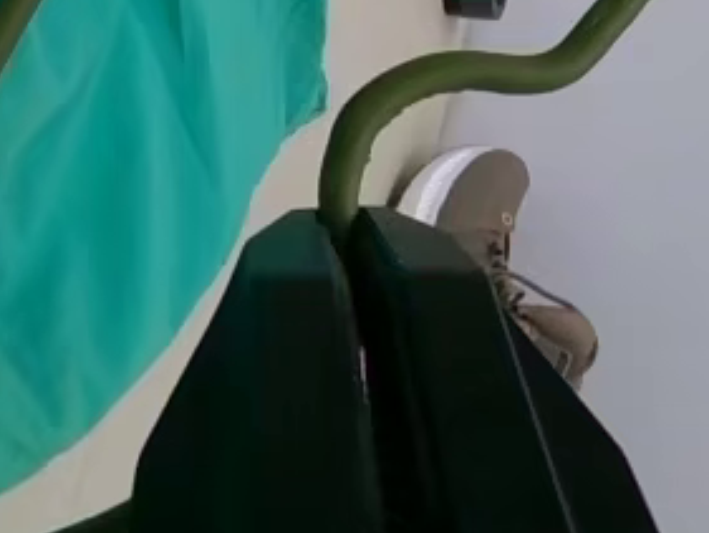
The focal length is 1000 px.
<question>distance camera point [321, 301]</question>
<answer>0.077 metres</answer>
<question>Tell me the distance from the camera to point [478, 448].</question>
<answer>0.067 metres</answer>
<question>Let me know the depth of point [306, 337].</question>
<answer>0.074 metres</answer>
<question>How far would I have to move to get from point [427, 453] to point [306, 337] in a straight line?</question>
<answer>0.013 metres</answer>
<question>Need depth of point [427, 453] from the camera.</question>
<answer>0.067 metres</answer>
<question>I want the one farther from the camera, point [51, 299] or point [452, 157].</question>
<answer>point [452, 157]</answer>
